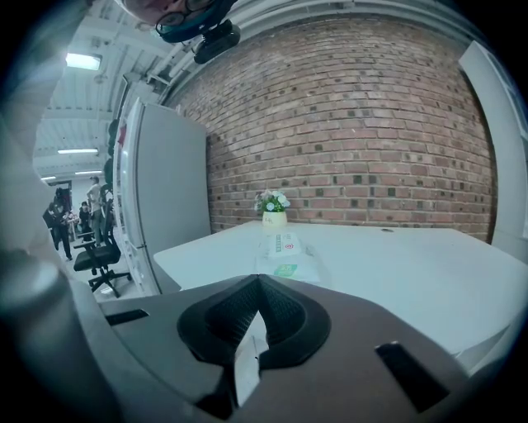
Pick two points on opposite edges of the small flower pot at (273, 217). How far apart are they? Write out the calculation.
Real size ≈ 11.8 cm
Edge pixels: (262, 220), (286, 220)
Size in pixels = 286 - 262 = 24 px
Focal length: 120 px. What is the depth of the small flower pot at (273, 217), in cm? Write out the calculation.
Depth = focal length * real size / size in pixels = 120 * 11.8 / 24 = 59.0 cm
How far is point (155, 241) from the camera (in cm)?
55.5
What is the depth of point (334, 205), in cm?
58.0
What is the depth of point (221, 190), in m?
0.901
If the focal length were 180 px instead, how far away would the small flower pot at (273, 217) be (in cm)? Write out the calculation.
Depth = focal length * real size / size in pixels = 180 * 11.8 / 24 = 88.5 cm
